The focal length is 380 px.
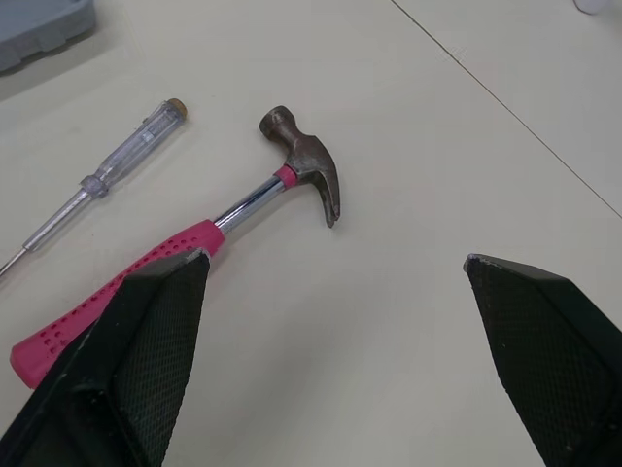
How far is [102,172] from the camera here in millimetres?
191

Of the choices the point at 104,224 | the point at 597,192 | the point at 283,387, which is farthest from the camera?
the point at 597,192

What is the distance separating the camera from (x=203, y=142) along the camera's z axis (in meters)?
0.209

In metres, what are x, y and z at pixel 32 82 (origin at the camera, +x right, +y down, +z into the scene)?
(-0.149, -0.082, 0.200)

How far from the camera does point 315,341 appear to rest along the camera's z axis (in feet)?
0.583

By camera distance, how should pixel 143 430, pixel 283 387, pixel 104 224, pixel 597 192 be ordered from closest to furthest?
pixel 143 430
pixel 283 387
pixel 104 224
pixel 597 192

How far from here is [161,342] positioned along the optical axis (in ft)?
0.227

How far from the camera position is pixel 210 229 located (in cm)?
18.8

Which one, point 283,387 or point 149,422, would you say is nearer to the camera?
point 149,422

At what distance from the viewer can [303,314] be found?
18.5cm

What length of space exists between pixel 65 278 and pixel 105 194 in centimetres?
4.5

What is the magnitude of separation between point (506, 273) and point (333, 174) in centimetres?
13.6

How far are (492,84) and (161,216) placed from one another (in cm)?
24.7

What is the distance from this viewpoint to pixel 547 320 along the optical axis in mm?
69

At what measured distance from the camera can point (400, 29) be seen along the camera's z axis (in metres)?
0.274

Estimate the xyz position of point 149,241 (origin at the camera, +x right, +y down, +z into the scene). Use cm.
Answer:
(-8.1, 0.3, 18.8)

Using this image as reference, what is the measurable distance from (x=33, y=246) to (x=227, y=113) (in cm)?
11.9

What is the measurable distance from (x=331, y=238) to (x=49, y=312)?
0.137 m

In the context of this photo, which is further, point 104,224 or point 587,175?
point 587,175

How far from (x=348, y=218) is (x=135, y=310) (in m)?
0.157

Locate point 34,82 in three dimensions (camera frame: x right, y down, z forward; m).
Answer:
(-0.148, -0.082, 0.200)

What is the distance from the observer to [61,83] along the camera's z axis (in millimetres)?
203

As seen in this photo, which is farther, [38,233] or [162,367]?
[38,233]
